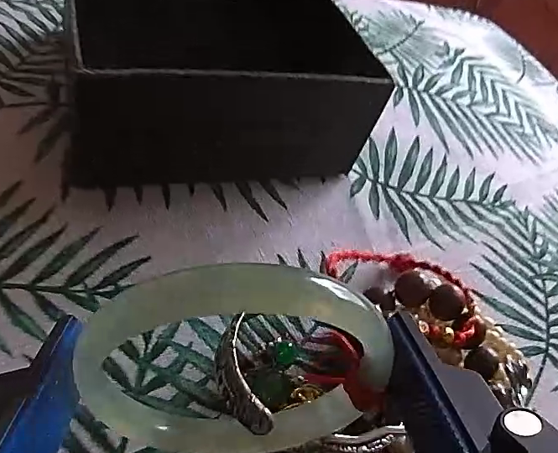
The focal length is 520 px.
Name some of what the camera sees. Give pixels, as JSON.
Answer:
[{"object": "open black box", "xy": [213, 64]}, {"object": "pale green jade bangle", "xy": [230, 357]}]

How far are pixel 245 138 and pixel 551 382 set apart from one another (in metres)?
0.172

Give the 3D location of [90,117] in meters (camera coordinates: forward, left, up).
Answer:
(0.165, 0.064, 0.037)

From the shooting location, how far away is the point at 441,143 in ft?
0.955

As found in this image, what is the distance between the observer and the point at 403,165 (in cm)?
26.4

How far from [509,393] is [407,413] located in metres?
0.083

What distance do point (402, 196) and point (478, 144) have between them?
0.309 ft

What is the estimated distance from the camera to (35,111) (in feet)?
0.693

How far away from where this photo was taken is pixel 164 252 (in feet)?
0.613

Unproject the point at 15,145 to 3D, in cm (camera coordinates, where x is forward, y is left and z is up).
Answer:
(19.6, 11.1, 3.3)

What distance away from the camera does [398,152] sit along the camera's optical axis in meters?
0.269

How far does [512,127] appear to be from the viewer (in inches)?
13.21

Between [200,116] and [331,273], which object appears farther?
[331,273]

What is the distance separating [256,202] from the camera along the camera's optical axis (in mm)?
217

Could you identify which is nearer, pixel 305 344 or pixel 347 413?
pixel 347 413

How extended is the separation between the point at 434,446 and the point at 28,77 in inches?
9.20

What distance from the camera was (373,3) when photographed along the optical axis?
1.312 feet

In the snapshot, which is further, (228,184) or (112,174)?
(228,184)
